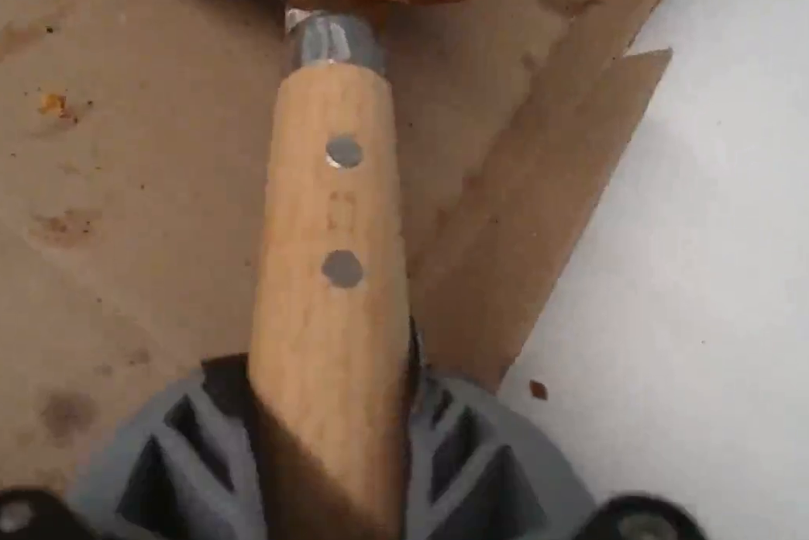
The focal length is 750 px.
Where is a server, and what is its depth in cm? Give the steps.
Location: (328, 228)
Endpoints: (253, 395), (410, 396)
Size in the image = √((410 − 253)² + (396 − 395)²) = 157 px
Actual size ≈ 2.1 cm
Depth = focal length × actual size / size in the image = 750 × 2.1 / 157 = 10.0 cm
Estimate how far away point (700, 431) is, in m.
0.18
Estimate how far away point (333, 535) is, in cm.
8.8
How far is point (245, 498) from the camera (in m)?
0.08
